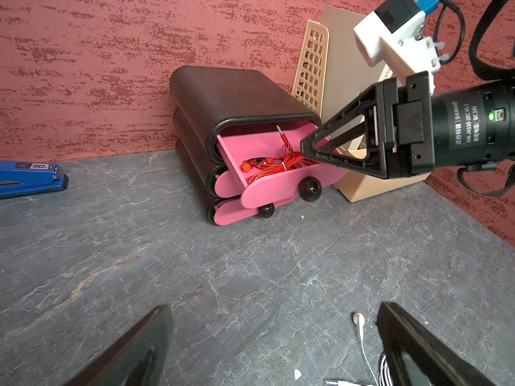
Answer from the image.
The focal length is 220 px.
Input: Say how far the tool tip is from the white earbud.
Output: Around 10.6 inches, I'd say.
